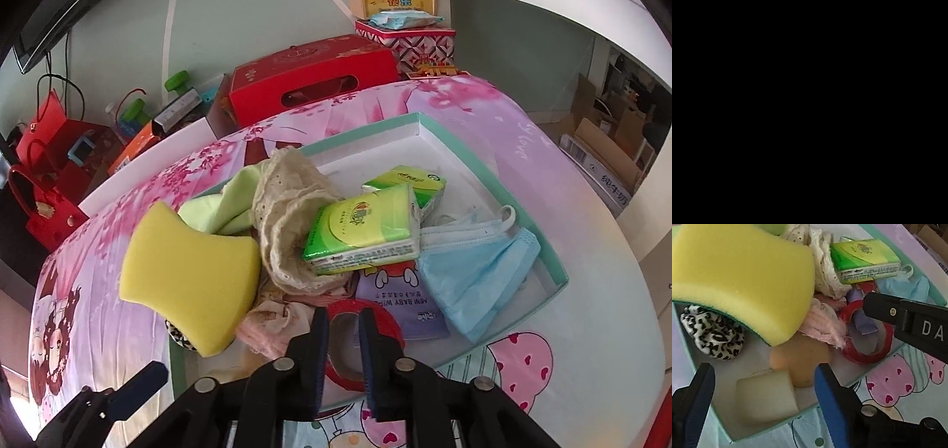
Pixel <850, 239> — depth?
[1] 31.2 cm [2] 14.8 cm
1
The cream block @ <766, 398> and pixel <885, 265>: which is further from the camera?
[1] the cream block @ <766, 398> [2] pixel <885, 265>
2
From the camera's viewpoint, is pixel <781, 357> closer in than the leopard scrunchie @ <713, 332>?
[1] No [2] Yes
1
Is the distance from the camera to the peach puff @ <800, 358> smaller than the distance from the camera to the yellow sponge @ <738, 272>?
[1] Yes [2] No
2
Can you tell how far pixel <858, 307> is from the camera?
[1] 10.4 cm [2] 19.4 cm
2
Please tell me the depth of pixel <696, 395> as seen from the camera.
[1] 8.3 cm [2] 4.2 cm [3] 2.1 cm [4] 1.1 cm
1
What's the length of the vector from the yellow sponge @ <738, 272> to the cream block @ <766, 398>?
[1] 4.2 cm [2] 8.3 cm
2
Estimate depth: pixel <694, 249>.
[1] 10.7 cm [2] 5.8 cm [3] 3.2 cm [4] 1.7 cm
1
